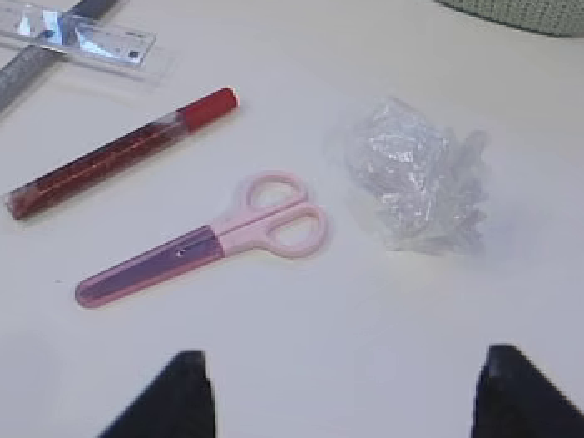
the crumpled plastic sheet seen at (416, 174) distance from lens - 395 mm
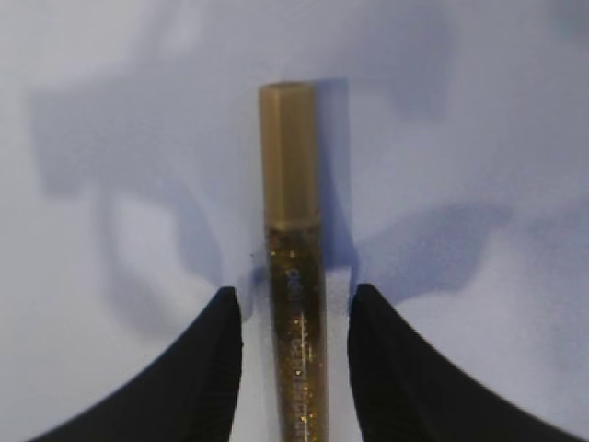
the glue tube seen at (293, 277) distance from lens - 108 mm
